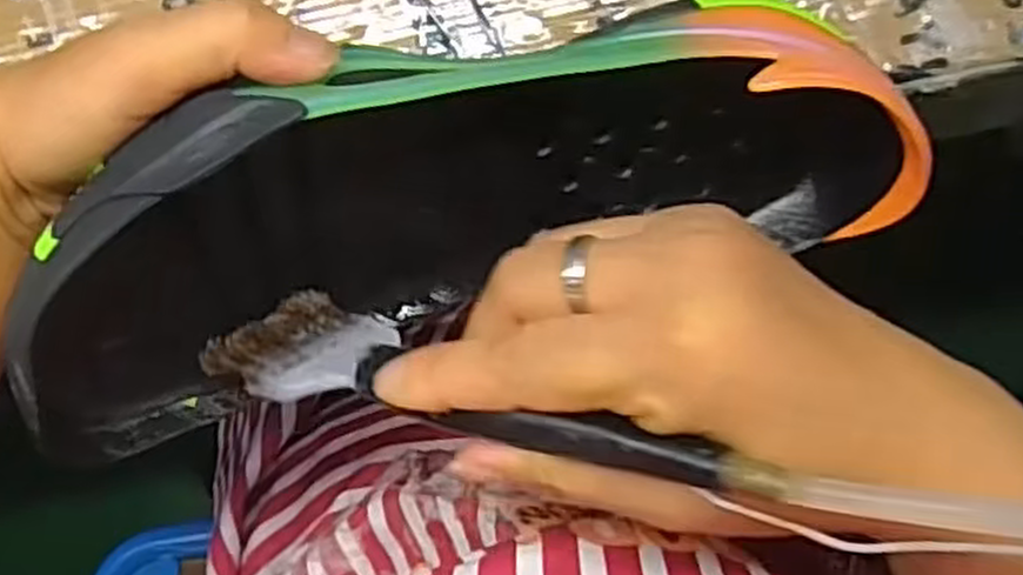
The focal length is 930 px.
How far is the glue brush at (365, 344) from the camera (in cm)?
23.8
